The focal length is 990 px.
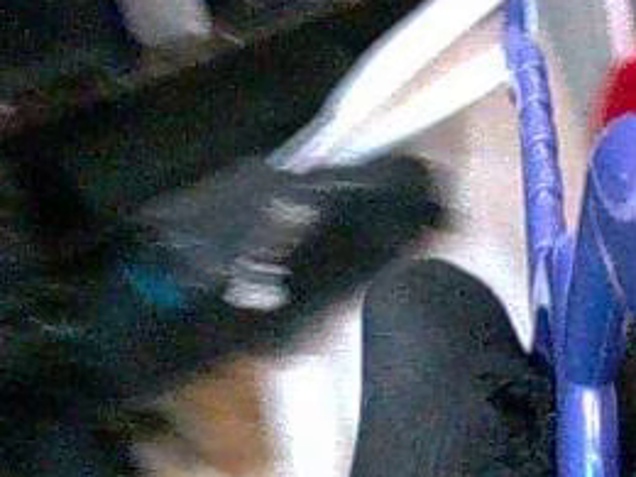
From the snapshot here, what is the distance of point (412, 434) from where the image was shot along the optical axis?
0.069m

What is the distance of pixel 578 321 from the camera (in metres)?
0.069

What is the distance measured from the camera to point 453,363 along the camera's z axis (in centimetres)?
7.6

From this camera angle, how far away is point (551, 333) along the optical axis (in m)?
0.084
